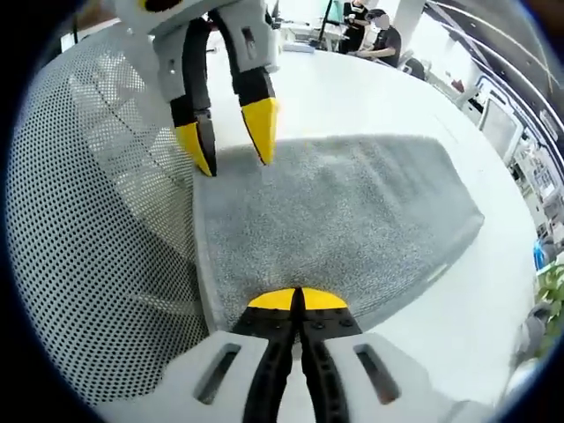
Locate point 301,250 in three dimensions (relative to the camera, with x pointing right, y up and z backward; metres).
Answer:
(0.007, -0.032, -0.131)

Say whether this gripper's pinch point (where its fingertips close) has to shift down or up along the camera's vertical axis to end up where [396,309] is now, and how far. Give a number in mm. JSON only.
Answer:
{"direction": "down", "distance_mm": 30}

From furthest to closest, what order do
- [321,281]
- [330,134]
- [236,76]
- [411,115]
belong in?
[411,115] > [330,134] > [321,281] > [236,76]

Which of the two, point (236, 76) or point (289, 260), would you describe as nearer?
point (236, 76)

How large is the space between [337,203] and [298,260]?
2.41 inches

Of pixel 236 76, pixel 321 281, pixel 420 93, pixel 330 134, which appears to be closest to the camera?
pixel 236 76

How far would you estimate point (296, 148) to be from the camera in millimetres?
185

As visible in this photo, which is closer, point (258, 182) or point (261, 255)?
point (261, 255)

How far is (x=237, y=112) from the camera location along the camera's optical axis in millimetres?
230

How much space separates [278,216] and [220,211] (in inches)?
1.80

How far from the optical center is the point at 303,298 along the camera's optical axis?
0.092m

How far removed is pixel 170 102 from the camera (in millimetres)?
103

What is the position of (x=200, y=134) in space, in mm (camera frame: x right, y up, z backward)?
(-69, 54, -121)

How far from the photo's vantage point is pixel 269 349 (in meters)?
0.050

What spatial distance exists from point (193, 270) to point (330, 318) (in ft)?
0.348

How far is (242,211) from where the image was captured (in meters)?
0.141

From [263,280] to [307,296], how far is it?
3.6 centimetres

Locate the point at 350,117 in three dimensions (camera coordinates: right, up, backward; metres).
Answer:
(0.089, 0.134, -0.252)

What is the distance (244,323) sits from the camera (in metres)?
0.065

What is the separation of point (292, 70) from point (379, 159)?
12.62 inches

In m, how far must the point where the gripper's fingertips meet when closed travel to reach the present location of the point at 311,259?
0.017

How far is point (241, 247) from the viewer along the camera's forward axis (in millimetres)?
127

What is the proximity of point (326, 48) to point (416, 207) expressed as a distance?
2451 mm

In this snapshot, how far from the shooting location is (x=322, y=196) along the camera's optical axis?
0.515ft

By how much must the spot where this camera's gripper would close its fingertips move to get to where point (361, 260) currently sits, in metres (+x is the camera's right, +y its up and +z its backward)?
(0.042, 0.014, -0.003)

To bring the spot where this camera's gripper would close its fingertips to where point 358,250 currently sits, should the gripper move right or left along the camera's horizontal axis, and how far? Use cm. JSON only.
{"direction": "right", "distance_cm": 4.0}

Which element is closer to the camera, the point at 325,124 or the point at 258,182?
the point at 258,182
